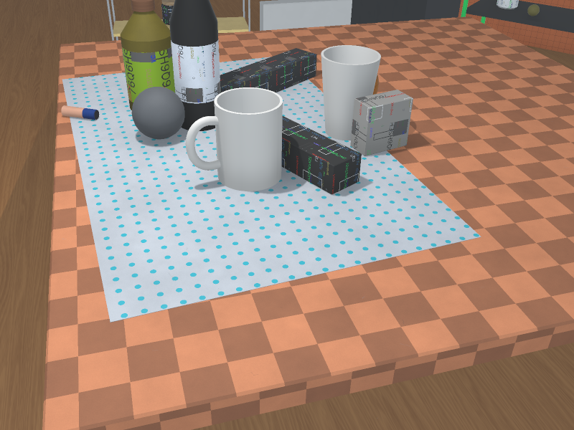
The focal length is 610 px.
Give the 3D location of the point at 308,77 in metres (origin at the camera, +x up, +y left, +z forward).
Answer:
(0.222, -0.034, 0.975)

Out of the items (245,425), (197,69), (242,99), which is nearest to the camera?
(242,99)

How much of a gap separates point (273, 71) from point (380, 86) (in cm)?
17.8

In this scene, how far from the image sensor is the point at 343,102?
763 mm

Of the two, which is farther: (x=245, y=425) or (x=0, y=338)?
(x=0, y=338)

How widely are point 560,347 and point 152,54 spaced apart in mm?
1070

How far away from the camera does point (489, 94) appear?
0.94m

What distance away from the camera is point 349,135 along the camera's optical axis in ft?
2.60

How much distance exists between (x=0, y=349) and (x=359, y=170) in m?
0.98

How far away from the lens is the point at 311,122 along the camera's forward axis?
33.21 inches

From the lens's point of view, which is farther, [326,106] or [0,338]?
[0,338]

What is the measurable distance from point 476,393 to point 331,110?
741 mm

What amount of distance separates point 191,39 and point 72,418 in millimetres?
479

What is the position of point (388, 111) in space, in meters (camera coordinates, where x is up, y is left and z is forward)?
(0.127, -0.124, 0.743)

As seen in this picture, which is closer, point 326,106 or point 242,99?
point 242,99

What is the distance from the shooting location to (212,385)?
45.4 centimetres

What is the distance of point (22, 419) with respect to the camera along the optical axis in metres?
1.15

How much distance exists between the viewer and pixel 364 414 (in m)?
1.18

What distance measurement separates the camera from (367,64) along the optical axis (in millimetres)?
734

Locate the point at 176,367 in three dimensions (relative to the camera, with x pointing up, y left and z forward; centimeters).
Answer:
(-11.8, 8.5, 46.8)

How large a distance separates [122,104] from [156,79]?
0.09 meters

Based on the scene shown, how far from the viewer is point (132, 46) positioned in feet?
2.62

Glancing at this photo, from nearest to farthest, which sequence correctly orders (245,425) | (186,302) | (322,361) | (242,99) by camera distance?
(322,361) < (186,302) < (242,99) < (245,425)
